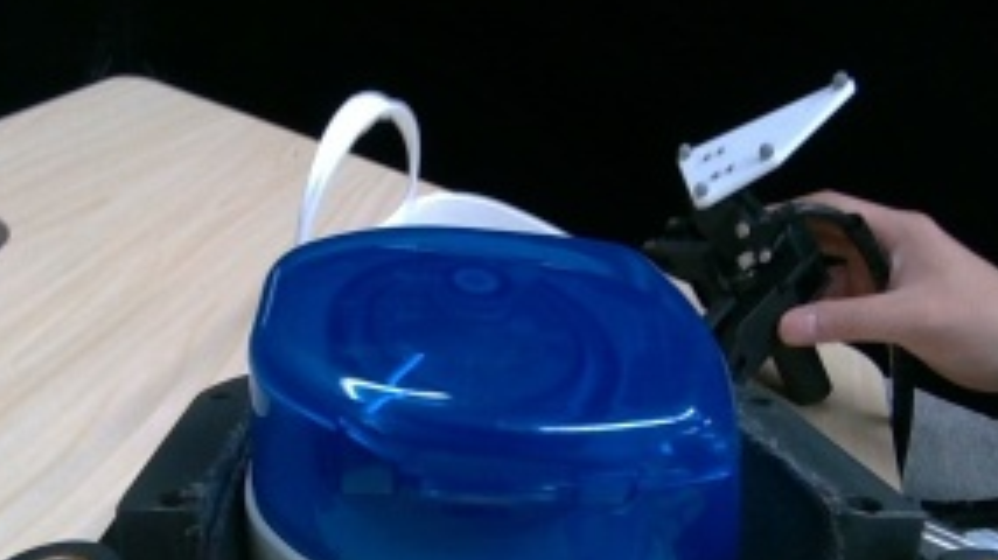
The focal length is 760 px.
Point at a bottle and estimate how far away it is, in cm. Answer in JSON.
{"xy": [491, 474], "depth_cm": 6.8}
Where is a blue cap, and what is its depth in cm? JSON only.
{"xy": [499, 425], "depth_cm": 6.8}
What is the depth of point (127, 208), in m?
0.453
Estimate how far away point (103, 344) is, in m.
0.362
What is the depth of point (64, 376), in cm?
34.3
